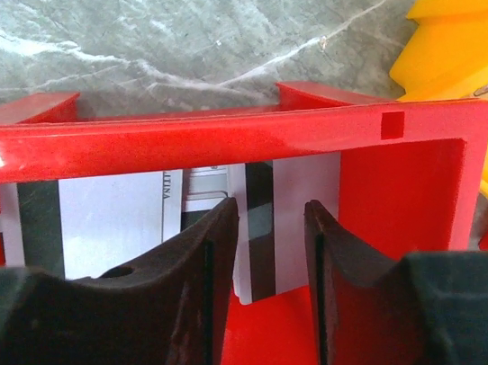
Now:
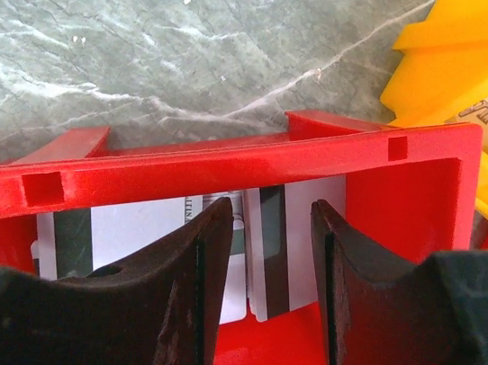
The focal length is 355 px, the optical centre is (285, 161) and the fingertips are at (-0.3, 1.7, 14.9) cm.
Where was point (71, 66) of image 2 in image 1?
[49, 21]
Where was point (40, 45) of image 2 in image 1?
out of view
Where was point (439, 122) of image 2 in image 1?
[445, 98]
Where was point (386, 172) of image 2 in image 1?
[381, 152]
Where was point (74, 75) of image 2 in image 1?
[52, 31]
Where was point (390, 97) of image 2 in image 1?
[400, 71]
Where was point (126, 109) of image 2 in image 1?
[111, 72]
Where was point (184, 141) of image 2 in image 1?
[174, 110]
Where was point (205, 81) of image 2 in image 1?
[199, 45]
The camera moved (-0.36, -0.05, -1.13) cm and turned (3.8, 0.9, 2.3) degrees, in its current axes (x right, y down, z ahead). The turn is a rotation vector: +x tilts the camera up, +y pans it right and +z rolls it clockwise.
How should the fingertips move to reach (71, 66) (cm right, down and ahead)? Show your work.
In image 1: (49, 21)
Lens distortion: small
Without the rotation = (49, 21) rotated by (-3.8, -0.9, -2.3) degrees = (41, 56)
Disparity in x = 41 - 71 = -30 px
Pixels from centre = 41 - 285 = -244 px
Depth = (focal length * move right - pixels from centre * move ahead) / disparity = (355 * (-0.36) - (-244) * (-1.13)) / (-30) = (-127.8 - 275.72) / (-30) = -403.52 / (-30) = 13.5 cm
Right of the camera = (x - centre x) * depth / focal length = (71 - 285) * 13.5 / 355 = -8.1 cm
Down from the camera = (y - centre y) * depth / focal length = (66 - 161) * 13.5 / 355 = -3.6 cm
From the fingertips = (right, down, depth) - fingertips = (-8.1, -3.6, 13.5) - (-0.3, 1.7, 14.9) = (-7.8, -5.3, -1.4) cm
Between the fingers? no
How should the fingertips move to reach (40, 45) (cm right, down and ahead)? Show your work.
In image 1: out of view, so can't triangulate
Depth ~ 13.1 cm
Right of the camera = (x - centre x) * depth / focal length = (40 - 285) * 13.1 / 355 = -9.0 cm
Down from the camera = (y - centre y) * depth / focal length = (45 - 161) * 13.1 / 355 = -4.3 cm
From the fingertips = (right, down, depth) - fingertips = (-9.0, -4.3, 13.1) - (-0.3, 1.7, 14.9) = (-8.7, -6.0, -1.8) cm
Between the fingers? no
